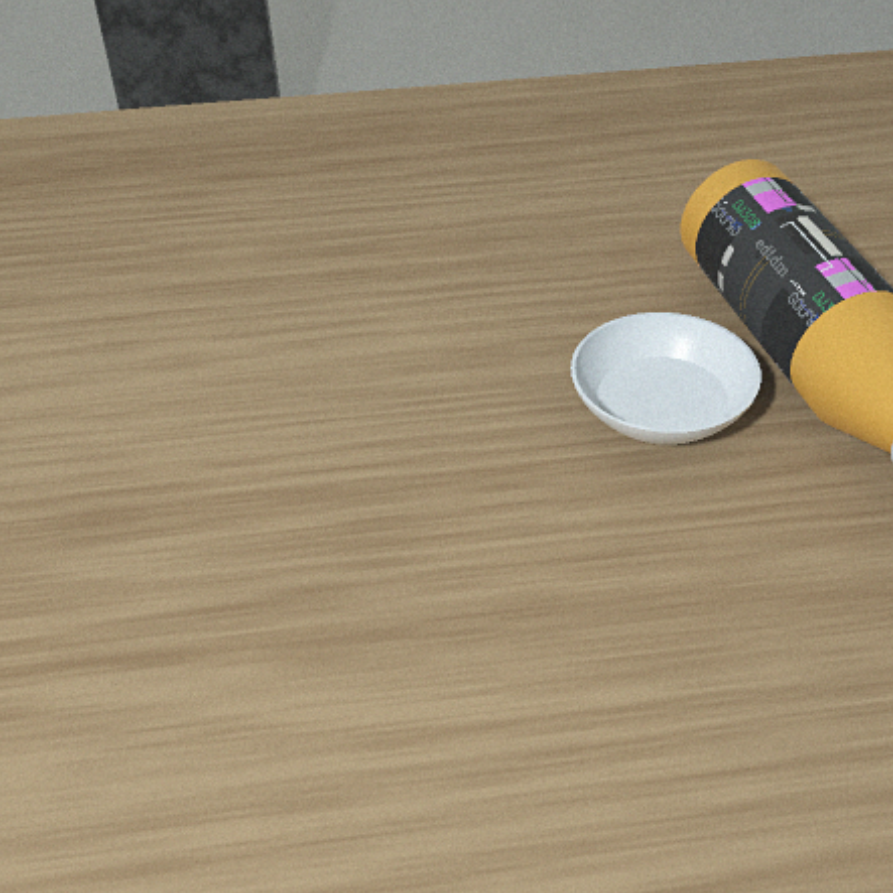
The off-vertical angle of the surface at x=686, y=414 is 90 degrees.
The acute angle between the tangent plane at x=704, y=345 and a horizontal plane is 54 degrees.
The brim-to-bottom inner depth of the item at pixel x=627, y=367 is 0.014 meters.
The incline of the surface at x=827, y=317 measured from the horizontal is 37 degrees.
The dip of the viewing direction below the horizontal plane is 42 degrees.
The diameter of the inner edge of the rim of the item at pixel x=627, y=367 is 0.069 meters.
